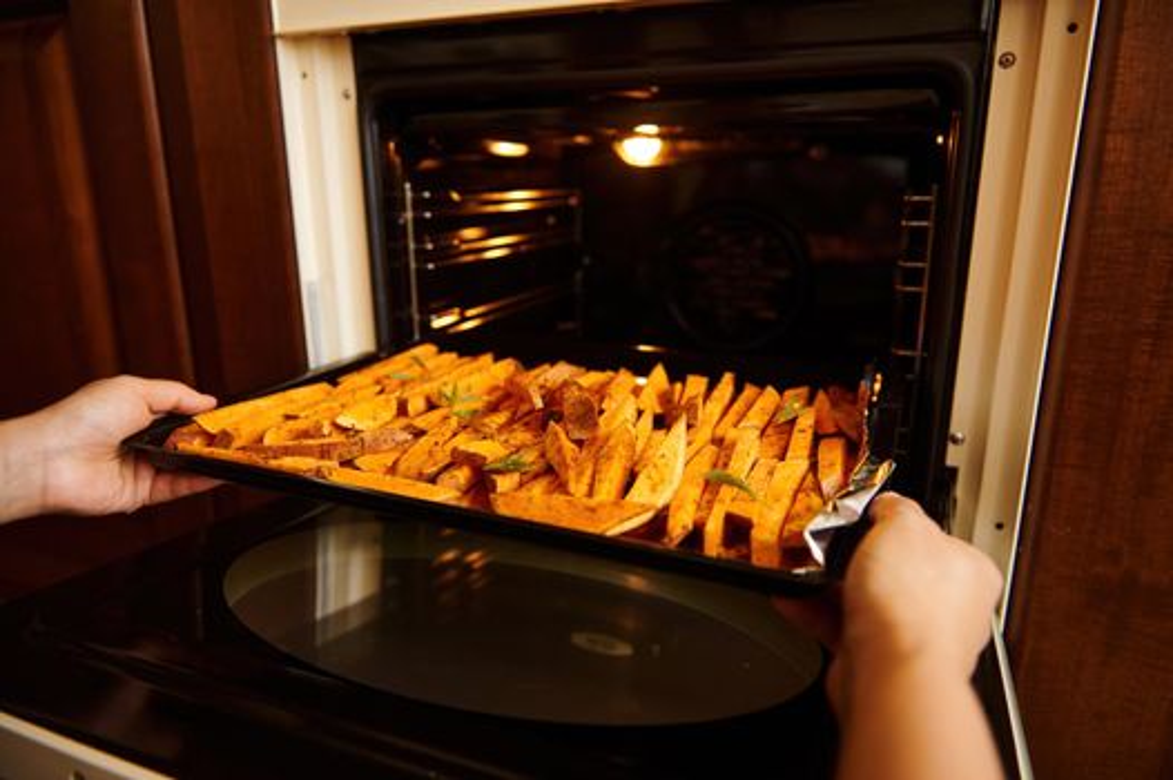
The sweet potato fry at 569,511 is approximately 18 mm in width.
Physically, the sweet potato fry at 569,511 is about 93 mm in length.
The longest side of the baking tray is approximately 405 mm.
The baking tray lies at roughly 634 mm from the camera.
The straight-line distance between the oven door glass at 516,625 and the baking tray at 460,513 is 124 mm.
